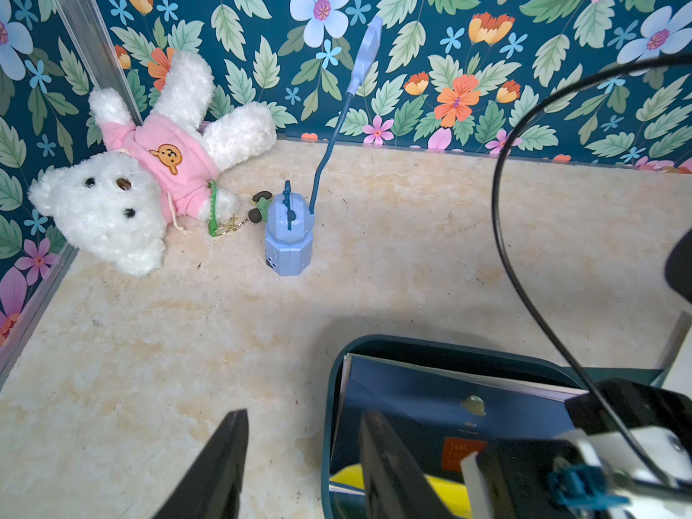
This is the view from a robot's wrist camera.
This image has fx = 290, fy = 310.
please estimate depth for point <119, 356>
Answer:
29.2 cm
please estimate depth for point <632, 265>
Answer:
49.5 cm
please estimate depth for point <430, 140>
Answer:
59.5 cm
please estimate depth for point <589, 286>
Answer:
45.7 cm
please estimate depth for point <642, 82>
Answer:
54.1 cm
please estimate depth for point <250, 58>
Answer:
46.1 cm
